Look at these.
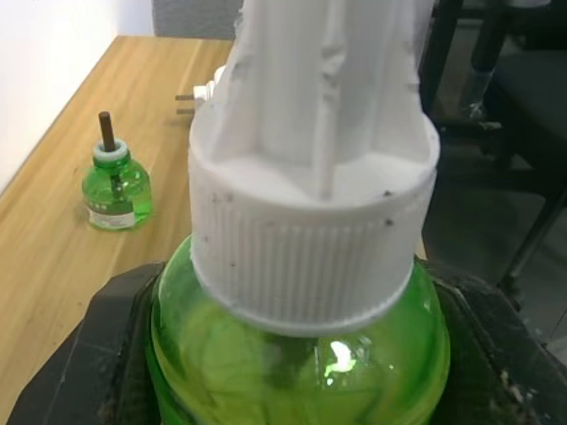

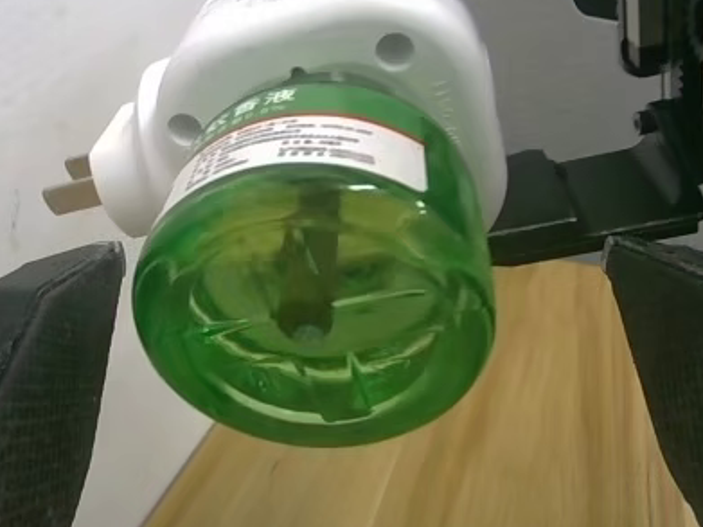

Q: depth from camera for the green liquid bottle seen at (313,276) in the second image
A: 3.4 in
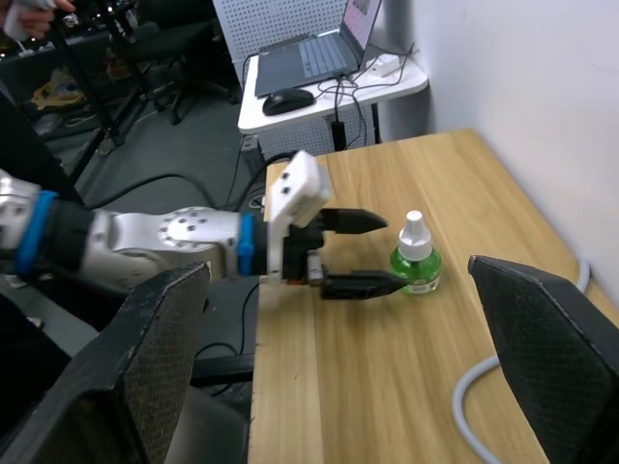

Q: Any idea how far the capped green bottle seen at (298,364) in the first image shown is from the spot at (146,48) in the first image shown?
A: 21.5 in
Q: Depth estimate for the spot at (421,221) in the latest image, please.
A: 12.0 in
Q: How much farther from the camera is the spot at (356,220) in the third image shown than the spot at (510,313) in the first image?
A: 11.3 in
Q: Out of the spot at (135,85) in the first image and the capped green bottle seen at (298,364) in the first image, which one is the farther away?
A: the spot at (135,85) in the first image
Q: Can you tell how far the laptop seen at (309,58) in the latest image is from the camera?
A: 36.3 in
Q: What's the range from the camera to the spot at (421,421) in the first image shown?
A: 2.7 in
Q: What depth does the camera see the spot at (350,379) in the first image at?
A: 2.5 in
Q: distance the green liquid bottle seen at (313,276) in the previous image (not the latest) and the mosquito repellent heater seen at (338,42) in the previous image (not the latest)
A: 1.4 in
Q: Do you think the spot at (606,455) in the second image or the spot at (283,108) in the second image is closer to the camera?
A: the spot at (283,108) in the second image
